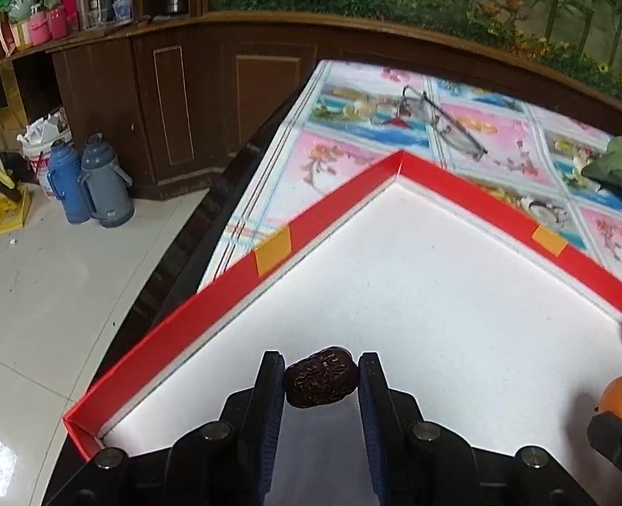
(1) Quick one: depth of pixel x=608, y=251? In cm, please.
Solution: Looks like 23.9 centimeters.
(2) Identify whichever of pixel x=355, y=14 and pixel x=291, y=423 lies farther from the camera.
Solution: pixel x=355, y=14
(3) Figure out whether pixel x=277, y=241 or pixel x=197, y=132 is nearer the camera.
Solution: Pixel x=277, y=241 is nearer the lens.
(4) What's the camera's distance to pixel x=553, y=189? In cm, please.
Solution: Somewhere near 29.7 centimeters.
